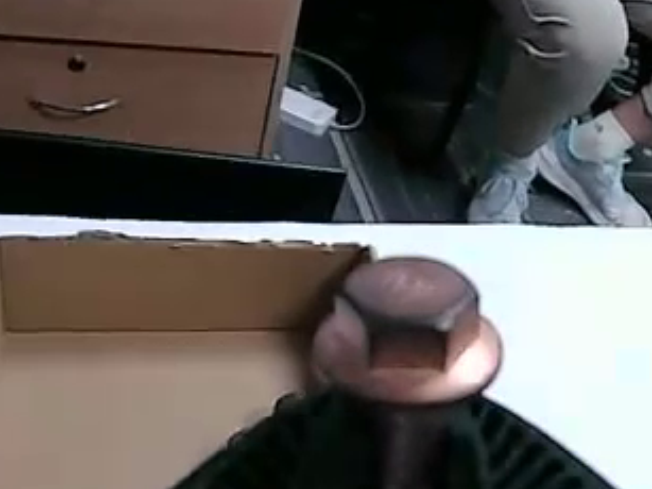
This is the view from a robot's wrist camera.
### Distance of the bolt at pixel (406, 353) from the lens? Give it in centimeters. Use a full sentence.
Measured from the camera, the bolt at pixel (406, 353) is 11.0 cm away.

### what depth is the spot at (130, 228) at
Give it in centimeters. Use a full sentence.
Along the camera's viewing axis, the spot at (130, 228) is 48.1 cm out.

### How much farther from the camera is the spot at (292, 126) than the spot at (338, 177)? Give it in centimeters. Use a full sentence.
The spot at (292, 126) sits deeper in the scene than the spot at (338, 177), by 73.5 cm.

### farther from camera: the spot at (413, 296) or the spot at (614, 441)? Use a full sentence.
Comparing how far the spot at (413, 296) and the spot at (614, 441) are from the camera, the farther is the spot at (614, 441).

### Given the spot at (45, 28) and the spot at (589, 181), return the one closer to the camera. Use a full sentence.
Between the spot at (45, 28) and the spot at (589, 181), the lens is nearest to the spot at (45, 28).

